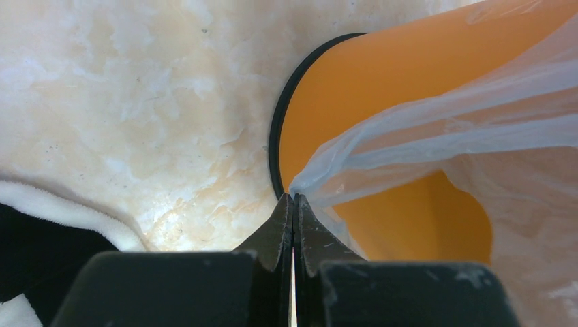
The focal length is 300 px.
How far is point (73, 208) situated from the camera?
0.20 metres

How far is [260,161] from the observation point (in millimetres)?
272

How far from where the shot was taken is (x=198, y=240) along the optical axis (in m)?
0.26

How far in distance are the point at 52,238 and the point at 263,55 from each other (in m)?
0.21

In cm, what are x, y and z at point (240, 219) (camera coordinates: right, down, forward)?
(-5.0, 5.2, 27.2)

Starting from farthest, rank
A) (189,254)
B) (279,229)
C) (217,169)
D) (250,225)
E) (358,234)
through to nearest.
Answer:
(250,225)
(217,169)
(358,234)
(279,229)
(189,254)

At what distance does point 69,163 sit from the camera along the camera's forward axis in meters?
0.20

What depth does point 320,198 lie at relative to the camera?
6.38 inches

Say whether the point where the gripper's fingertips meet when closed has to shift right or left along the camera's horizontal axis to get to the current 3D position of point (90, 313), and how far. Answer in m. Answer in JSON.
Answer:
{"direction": "left", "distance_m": 0.021}

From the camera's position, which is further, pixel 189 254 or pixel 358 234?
pixel 358 234

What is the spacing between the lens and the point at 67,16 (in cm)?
19.1

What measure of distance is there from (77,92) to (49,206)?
0.257 ft

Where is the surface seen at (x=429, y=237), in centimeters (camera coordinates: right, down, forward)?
(7.0, 3.8, 15.1)

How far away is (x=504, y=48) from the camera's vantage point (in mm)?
124

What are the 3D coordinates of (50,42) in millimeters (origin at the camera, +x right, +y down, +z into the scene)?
(-157, -78, 188)

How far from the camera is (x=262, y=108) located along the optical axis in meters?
0.27

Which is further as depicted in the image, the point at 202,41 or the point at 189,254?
the point at 202,41

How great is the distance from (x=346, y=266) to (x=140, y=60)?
9.14 inches

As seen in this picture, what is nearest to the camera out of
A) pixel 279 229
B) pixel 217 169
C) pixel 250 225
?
pixel 279 229

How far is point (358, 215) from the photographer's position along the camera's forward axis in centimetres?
17.3

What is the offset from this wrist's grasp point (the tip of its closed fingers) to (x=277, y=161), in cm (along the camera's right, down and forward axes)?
(-1.6, -2.1, 12.6)

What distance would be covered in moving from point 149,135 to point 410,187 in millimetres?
189

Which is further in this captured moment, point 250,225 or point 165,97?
point 250,225

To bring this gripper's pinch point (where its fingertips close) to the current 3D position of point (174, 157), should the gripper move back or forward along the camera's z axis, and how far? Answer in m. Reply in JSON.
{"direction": "forward", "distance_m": 0.087}

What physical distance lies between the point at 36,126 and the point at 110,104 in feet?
0.15

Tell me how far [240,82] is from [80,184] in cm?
14.3

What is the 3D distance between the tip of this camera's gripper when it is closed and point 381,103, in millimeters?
75
